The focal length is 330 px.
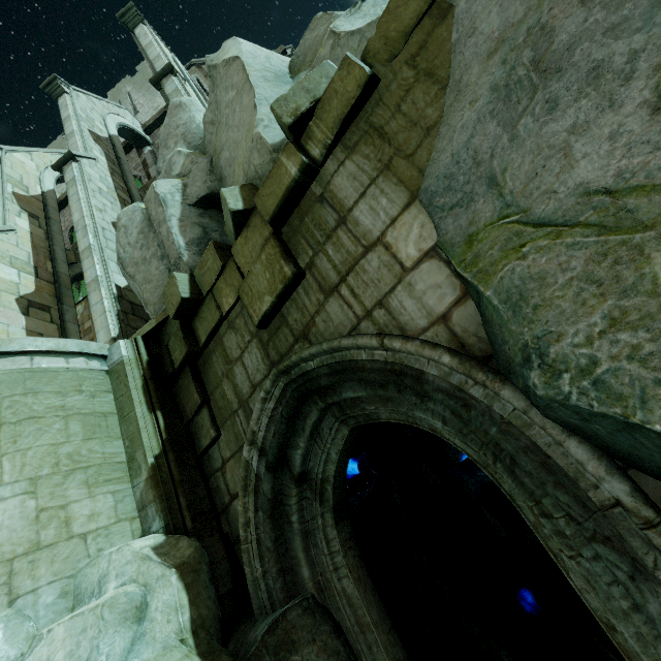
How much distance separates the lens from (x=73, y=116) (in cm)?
1329

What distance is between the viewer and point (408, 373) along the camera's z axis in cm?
298

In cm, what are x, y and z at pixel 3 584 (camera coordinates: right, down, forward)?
(-317, 246, 320)

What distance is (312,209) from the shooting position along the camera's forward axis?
12.4 ft

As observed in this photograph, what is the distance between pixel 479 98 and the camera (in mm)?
2525

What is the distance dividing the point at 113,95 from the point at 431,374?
119 ft

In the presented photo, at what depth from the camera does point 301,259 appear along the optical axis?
3881mm

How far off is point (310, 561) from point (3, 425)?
162 inches

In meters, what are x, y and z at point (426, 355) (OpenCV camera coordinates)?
(0.78, 0.21, 2.70)

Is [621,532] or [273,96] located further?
[273,96]

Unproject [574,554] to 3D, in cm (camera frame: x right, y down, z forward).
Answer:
(186, 170, 252)

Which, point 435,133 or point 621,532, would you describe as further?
point 435,133

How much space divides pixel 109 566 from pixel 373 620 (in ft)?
9.92

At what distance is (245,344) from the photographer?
14.9 ft

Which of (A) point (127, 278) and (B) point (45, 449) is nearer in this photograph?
(B) point (45, 449)

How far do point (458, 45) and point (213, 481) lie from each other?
5852 millimetres

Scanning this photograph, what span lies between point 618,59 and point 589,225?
3.04ft

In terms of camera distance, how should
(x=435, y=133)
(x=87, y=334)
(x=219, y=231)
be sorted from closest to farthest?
1. (x=435, y=133)
2. (x=219, y=231)
3. (x=87, y=334)

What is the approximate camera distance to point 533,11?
2.24m

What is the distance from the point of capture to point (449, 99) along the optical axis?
2783 millimetres

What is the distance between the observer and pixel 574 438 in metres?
2.04

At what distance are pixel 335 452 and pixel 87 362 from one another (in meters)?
4.10

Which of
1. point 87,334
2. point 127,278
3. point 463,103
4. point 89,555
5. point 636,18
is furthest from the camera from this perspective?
point 87,334
